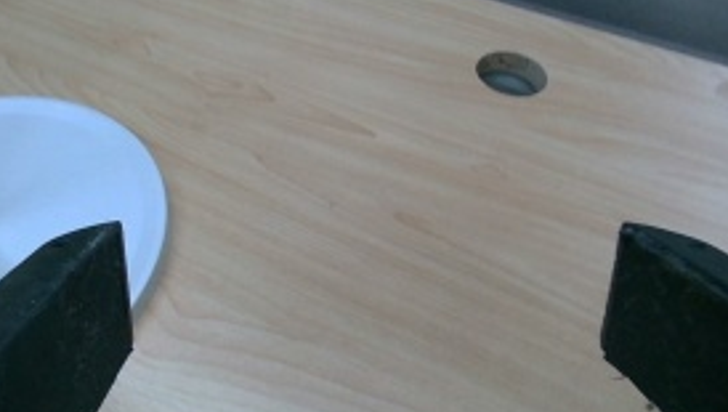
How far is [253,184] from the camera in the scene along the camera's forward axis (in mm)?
331

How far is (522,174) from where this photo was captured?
0.355m

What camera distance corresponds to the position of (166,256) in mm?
295

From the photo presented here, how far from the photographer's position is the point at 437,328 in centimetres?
28.4

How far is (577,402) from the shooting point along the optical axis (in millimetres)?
268

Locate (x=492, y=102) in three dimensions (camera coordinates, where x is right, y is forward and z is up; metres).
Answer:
(0.085, 0.395, 0.069)

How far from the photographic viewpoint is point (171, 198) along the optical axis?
1.045ft

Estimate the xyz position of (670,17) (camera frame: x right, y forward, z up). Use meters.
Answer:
(0.804, 1.590, 0.498)

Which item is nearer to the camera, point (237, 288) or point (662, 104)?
point (237, 288)

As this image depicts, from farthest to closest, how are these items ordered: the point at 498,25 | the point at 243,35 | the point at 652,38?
the point at 652,38, the point at 498,25, the point at 243,35

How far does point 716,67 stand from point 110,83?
431 millimetres

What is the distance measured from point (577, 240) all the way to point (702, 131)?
14.2cm

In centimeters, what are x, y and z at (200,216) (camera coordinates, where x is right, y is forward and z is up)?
(-9.0, 31.3, -0.6)

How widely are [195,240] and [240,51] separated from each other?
0.166 m

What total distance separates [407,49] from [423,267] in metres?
0.188

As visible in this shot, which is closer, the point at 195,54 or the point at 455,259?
the point at 455,259

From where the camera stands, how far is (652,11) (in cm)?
159.6

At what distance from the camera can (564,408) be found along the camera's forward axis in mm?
265

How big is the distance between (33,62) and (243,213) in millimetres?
202

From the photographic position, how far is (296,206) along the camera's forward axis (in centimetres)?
32.3

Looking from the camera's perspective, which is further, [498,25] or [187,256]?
[498,25]

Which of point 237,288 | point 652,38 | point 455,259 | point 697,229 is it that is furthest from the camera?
point 652,38
